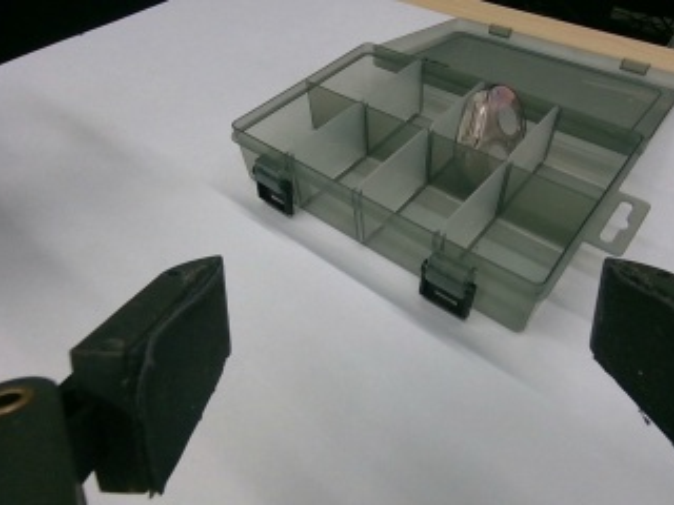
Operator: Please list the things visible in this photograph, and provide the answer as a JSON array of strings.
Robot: ["translucent grey-green compartment box with an open lid", "small shiny transparent object with a pinkish tint", "two black gripper fingers", "white surface", "light wood-coloured strip"]
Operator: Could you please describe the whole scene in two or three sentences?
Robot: A translucent grey-green plastic box with several compartments and black latches lies open on a white surface, its lid folded back behind it. A small, shiny, transparent object with a pinkish tint is in one of the compartments. Two black gripper fingers are visible at the left and right sides of the view, and a light wood-coloured strip runs along the top right.
Operator: Give the depth of the box @ (399, 179) relative to the camera. Report lengths in mm. Roughly is fine.
Robot: Around 254 mm.
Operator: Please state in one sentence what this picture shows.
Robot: The picture shows an open, translucent compartment box holding a small shiny object on a white surface, seen between two black gripper fingers.
